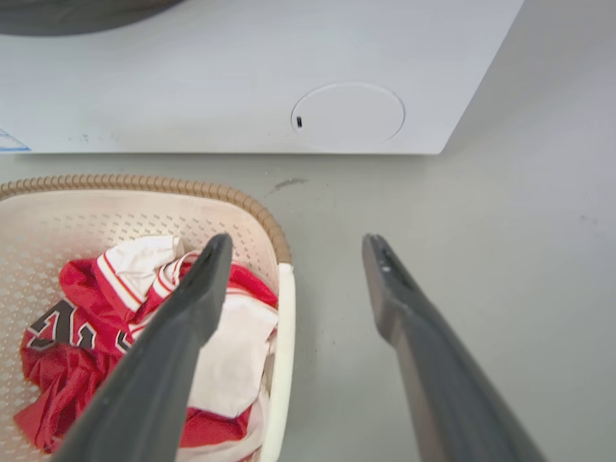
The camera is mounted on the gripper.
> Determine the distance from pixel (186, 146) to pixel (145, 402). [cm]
around 39.0 centimetres
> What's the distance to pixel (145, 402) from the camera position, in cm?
around 6.3 centimetres
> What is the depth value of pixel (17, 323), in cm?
around 32.2 centimetres
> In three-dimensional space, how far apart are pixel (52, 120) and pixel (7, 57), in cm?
around 9.9 centimetres
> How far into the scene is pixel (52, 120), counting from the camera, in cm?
around 36.9 centimetres
